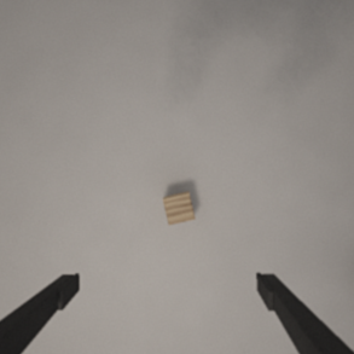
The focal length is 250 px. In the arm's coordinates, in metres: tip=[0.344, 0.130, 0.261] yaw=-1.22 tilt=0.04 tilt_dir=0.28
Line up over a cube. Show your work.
Cube: pixel (179, 208)
Spot straight below the gripper: (178, 213)
Error right in the image ≈ 0.001 m
Error up in the image ≈ 0.006 m
Image right, in the arm's axes = (cos(yaw), sin(yaw)) = (cos(-1.22), sin(-1.22)) = (0.344, -0.939)
Image up, in the arm's axes = (-sin(yaw), cos(yaw)) = (0.939, 0.344)
Move = error right · image right + error up · image up = 0.001 · (0.344, -0.939) + 0.006 · (0.939, 0.344) = (0.006, 0.001) m
Goal = tip + move = (0.344, 0.130) + (0.006, 0.001) = (0.350, 0.131) m
Distance to move = √(0.006² + 0.001²) = 0.006 m
Lined up before moving (within 0.02 m)? 0.006 < 0.02, so yes
